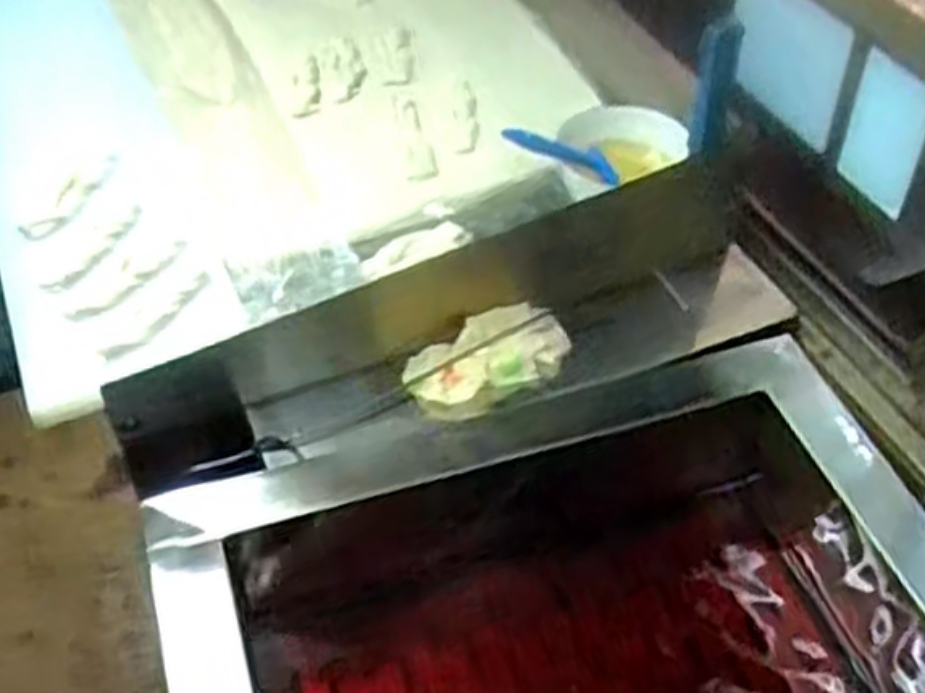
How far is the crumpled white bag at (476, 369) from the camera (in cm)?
88.4
